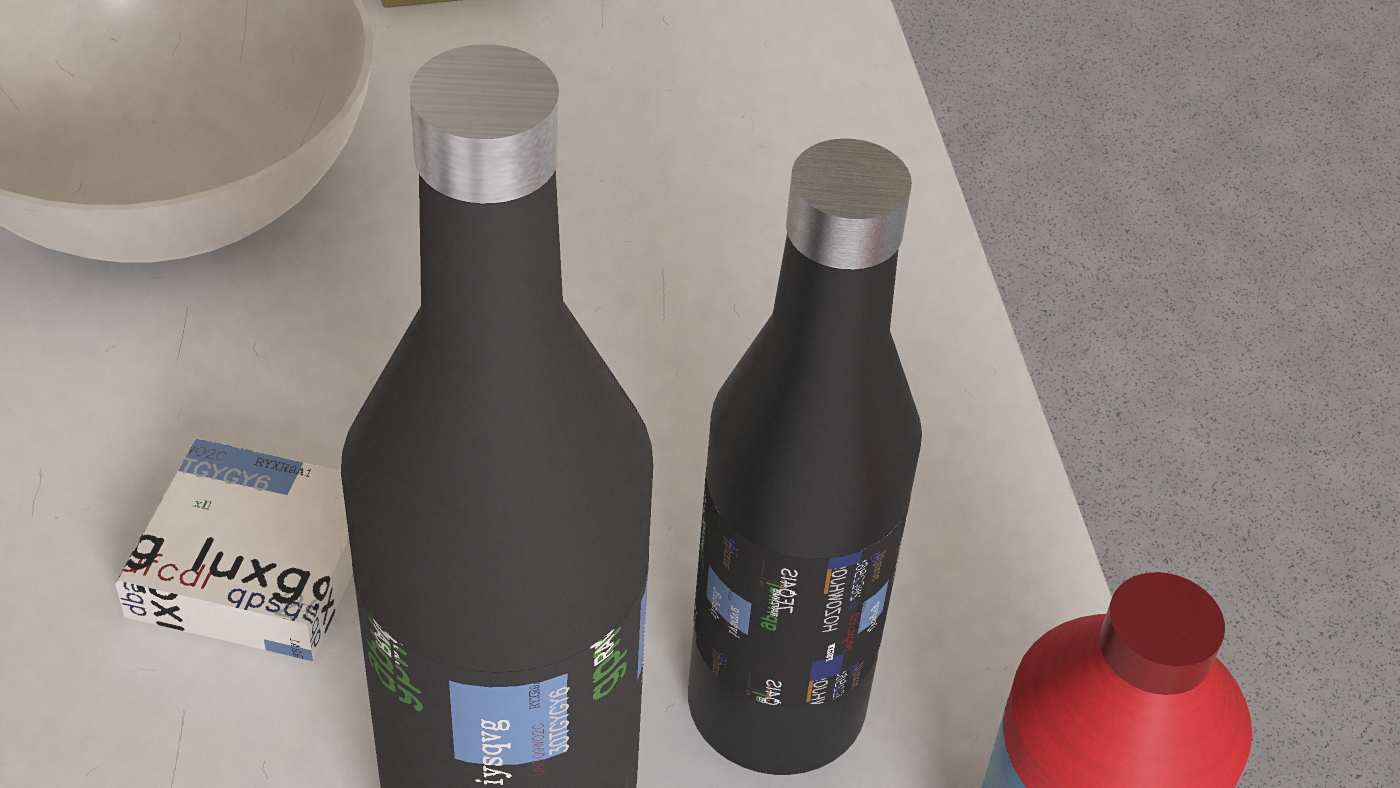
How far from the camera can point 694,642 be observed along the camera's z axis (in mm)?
636

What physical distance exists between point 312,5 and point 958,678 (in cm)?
38.7

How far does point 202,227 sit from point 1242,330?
1.583 metres

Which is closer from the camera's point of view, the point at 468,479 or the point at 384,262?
the point at 468,479

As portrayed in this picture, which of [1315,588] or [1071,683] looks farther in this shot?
[1315,588]

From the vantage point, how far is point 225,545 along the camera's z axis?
0.672 meters

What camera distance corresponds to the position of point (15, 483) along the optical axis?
712mm

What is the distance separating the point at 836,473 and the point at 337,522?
215 millimetres

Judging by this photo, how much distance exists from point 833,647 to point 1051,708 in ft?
0.266

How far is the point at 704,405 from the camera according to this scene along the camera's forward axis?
754mm

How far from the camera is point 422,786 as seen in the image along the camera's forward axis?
540mm

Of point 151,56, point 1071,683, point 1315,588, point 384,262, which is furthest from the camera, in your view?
point 1315,588

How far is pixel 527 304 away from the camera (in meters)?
0.431

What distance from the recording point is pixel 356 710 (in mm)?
655

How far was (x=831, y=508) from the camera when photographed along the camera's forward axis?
54.6cm

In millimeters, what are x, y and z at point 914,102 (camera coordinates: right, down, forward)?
(95, -128, 880)

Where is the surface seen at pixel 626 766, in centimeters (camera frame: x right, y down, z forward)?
(-2.1, 10.5, 56.3)

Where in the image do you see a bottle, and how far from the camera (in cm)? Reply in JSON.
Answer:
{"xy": [498, 473], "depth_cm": 45.1}
